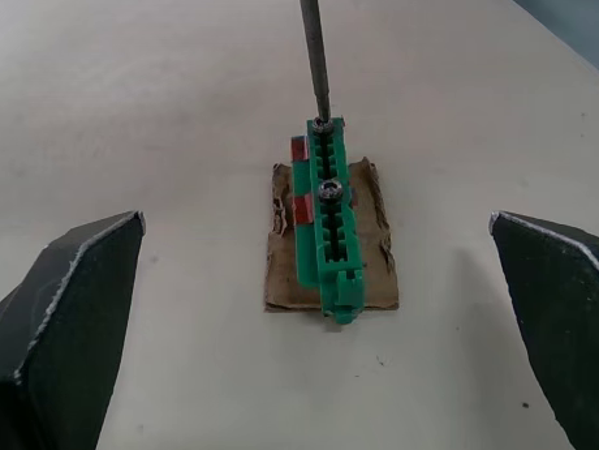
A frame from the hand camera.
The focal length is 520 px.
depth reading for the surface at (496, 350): 10.1 centimeters.
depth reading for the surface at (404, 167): 13.2 centimeters.
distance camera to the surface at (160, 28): 18.2 centimeters.
